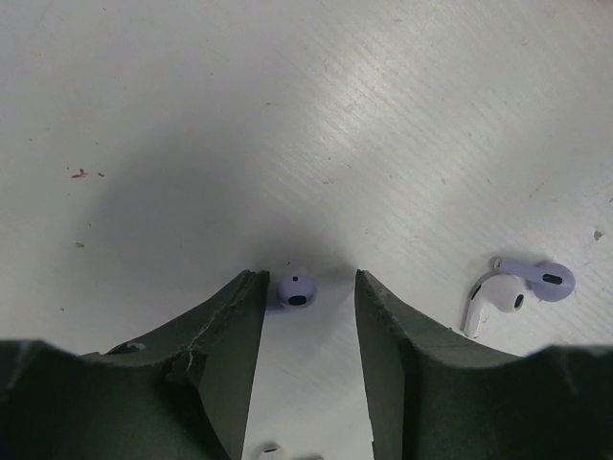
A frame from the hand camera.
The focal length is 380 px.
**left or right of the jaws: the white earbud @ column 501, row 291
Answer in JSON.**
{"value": "right"}

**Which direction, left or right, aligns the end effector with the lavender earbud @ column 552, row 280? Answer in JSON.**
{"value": "right"}

